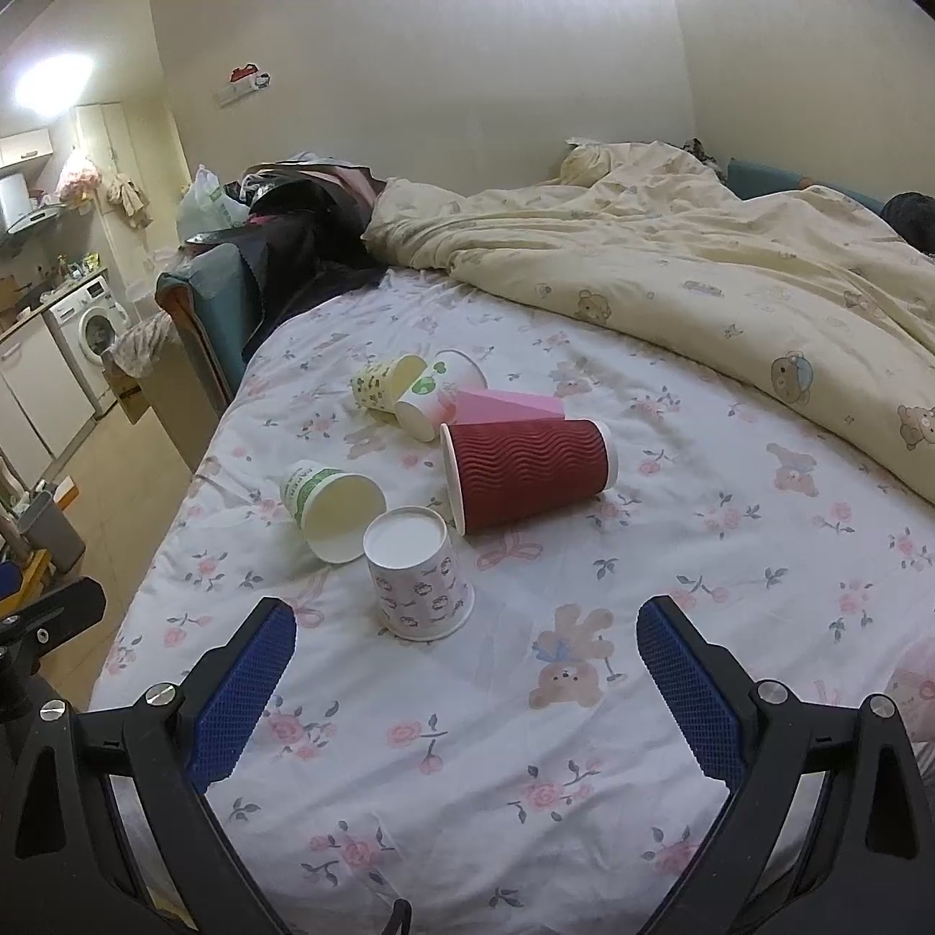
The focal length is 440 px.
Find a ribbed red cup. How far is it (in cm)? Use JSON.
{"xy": [531, 472], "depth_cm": 31.7}
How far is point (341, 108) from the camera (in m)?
1.165
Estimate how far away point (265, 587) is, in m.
0.334
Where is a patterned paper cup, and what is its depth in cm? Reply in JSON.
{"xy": [421, 576], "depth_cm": 25.8}
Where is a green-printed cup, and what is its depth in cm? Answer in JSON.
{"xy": [333, 508], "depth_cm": 32.4}
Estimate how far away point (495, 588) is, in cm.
31.1
